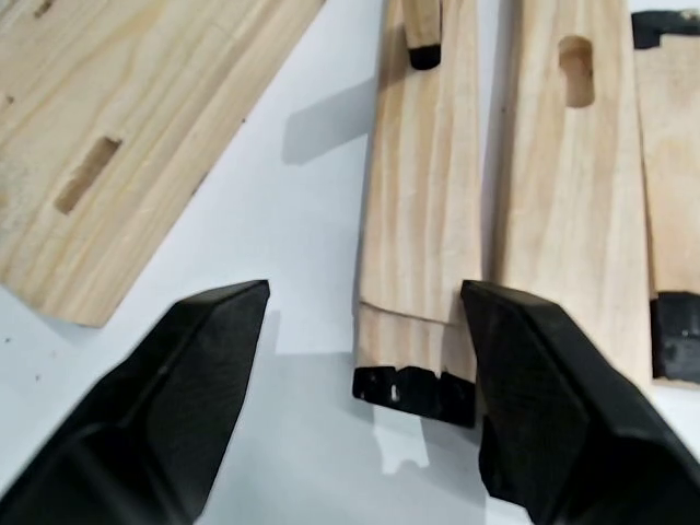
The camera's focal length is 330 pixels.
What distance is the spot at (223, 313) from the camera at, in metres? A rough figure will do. Somewhere near 0.07 m.
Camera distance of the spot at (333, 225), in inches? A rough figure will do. Approximately 5 in.
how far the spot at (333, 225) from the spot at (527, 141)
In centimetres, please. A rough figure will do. Best guess: 7 cm.
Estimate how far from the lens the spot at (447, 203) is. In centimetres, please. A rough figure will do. 11 cm or so.
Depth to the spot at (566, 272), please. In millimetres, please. 98 mm.
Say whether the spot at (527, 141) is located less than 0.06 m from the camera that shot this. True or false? False
